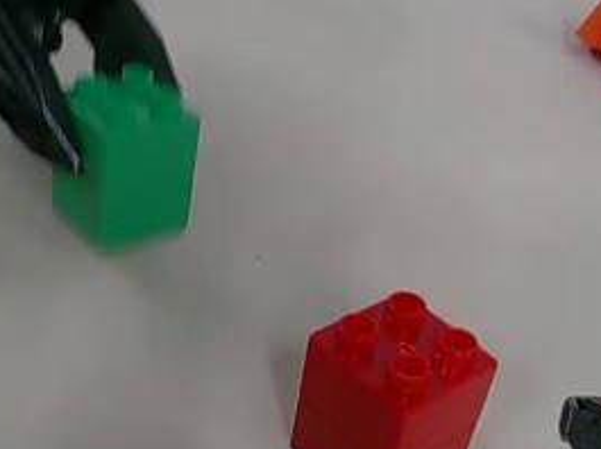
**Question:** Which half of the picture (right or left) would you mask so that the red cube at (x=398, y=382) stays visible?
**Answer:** Left

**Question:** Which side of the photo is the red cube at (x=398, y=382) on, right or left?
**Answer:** Right

